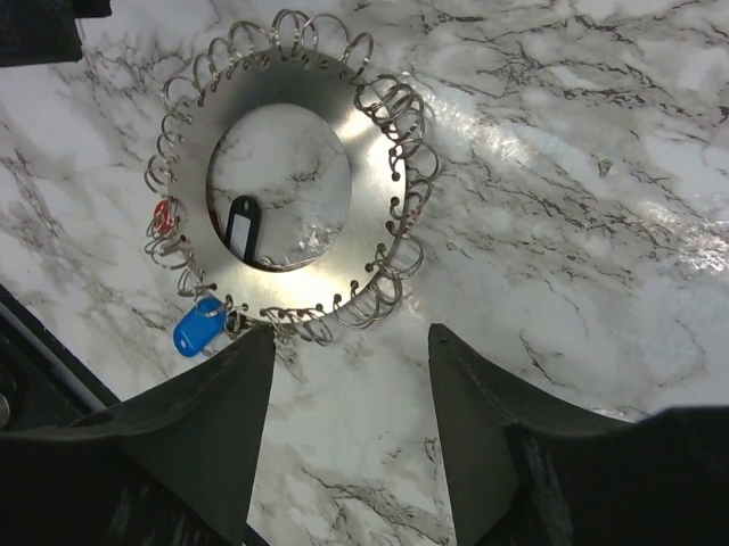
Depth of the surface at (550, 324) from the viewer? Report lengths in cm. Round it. 19 cm, roughly.
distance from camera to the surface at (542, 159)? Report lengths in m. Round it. I'd estimate 0.19 m.
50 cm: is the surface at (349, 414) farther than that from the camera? no
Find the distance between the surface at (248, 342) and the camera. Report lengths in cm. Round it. Around 13 cm.
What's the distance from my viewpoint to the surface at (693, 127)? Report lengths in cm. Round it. That's 17 cm.
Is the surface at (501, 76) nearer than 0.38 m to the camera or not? yes
